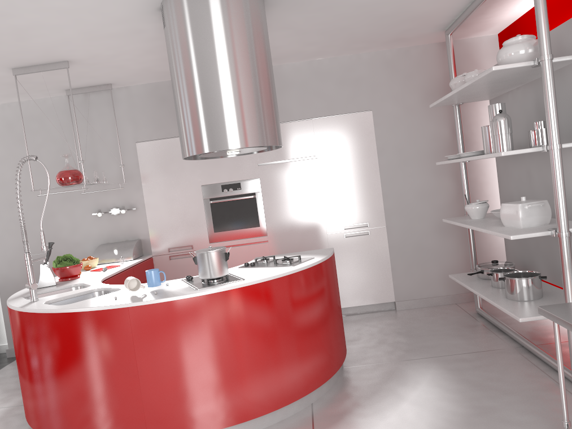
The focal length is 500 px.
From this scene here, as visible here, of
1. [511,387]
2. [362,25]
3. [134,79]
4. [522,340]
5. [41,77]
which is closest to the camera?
[511,387]

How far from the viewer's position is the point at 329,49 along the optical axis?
466 cm

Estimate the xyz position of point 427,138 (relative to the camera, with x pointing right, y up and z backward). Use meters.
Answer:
(1.41, 0.75, -4.98)

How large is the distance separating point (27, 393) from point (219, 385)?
129 cm

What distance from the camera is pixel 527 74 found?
3272 millimetres

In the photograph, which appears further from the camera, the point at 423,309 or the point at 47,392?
the point at 423,309

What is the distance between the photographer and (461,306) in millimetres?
4937

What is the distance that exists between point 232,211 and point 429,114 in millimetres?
2197

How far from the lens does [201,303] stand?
9.09 feet

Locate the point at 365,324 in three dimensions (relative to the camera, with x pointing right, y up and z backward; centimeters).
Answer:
(75, -104, -476)

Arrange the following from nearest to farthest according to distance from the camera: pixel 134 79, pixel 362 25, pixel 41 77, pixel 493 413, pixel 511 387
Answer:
pixel 493 413, pixel 511 387, pixel 362 25, pixel 41 77, pixel 134 79

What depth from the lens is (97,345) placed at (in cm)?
275

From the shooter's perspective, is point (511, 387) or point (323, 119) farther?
point (323, 119)

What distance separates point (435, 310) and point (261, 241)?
1842 mm

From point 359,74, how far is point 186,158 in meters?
2.42

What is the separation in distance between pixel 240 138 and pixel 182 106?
42cm

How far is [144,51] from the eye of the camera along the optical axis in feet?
13.0

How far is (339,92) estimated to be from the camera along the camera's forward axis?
196 inches

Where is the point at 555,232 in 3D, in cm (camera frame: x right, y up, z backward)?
(160, -11, -298)

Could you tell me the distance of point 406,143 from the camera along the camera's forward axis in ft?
16.4

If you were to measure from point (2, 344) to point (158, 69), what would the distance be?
3460 mm

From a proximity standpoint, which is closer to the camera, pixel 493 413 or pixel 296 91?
pixel 493 413

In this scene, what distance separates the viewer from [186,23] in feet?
9.46
